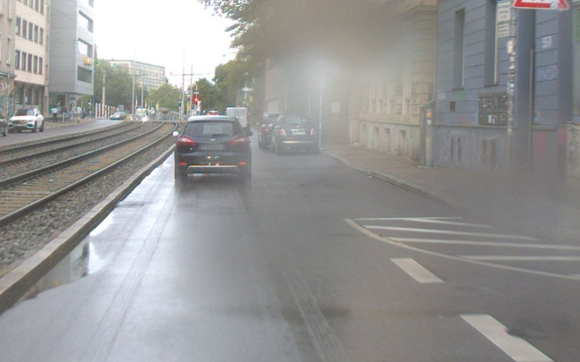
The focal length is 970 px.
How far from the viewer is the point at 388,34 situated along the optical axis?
117ft

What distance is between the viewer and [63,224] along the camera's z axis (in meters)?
13.3

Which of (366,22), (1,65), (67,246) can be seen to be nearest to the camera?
(67,246)

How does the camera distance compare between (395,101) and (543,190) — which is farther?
(395,101)

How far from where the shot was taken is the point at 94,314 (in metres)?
7.64

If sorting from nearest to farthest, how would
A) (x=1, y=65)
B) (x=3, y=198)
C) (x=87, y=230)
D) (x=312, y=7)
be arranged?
(x=87, y=230), (x=3, y=198), (x=312, y=7), (x=1, y=65)

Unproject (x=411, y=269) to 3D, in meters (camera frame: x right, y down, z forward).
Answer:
(1.24, 0.86, 10.03)

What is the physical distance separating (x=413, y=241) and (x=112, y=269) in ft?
12.9

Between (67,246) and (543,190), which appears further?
(543,190)

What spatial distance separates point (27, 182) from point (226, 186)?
4.37 meters

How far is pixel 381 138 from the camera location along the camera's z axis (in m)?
36.0

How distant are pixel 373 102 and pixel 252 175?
59.3 ft

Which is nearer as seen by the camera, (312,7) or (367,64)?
(367,64)

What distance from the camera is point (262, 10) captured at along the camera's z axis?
1945 inches

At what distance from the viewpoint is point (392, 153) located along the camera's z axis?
32067 millimetres

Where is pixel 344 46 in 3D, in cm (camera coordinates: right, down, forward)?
(283, -666, 4995)

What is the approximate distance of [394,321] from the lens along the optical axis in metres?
7.51

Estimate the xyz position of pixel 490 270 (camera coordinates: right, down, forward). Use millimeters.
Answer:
(2025, 859, 9943)

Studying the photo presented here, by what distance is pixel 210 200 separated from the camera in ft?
58.1

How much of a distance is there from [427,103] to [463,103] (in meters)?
1.93

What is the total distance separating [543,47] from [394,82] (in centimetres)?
1686

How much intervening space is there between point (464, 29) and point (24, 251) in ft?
55.3

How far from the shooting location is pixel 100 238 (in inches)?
486
